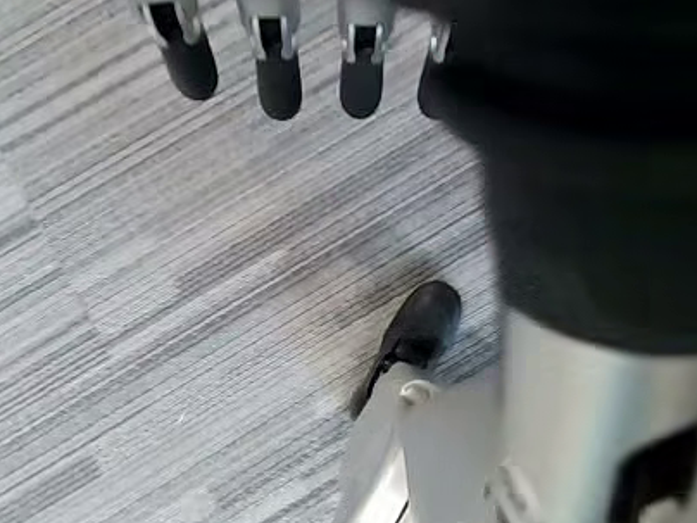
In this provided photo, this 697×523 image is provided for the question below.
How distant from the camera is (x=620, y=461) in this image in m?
0.09

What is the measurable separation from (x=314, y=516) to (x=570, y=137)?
629 millimetres

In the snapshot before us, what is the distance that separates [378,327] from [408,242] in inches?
4.18

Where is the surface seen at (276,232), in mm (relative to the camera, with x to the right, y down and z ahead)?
(-85, -35, 631)

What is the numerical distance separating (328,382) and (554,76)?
58.6 centimetres

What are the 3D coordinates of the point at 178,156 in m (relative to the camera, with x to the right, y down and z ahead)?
(-0.200, -0.123, 0.628)

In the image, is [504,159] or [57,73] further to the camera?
[57,73]

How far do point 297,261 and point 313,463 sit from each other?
23.5 centimetres

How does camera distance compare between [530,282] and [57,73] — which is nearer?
[530,282]

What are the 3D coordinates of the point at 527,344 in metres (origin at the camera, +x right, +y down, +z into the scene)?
(0.029, 0.014, 0.089)

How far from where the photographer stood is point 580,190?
68 mm

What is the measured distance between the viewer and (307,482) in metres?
0.61

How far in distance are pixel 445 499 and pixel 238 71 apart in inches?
21.02

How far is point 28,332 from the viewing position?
2.044 ft

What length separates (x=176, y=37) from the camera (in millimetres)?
152

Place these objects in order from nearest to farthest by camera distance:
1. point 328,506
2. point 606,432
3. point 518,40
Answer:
point 518,40 < point 606,432 < point 328,506

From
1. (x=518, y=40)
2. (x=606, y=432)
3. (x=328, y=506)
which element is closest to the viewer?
(x=518, y=40)

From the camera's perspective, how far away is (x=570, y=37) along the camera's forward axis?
0.196 ft

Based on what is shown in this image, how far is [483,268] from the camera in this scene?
0.64 metres

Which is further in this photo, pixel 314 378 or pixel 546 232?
pixel 314 378

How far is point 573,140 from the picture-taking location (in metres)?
0.06

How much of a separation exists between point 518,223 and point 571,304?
0.59 inches

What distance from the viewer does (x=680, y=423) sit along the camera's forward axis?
8.9 centimetres
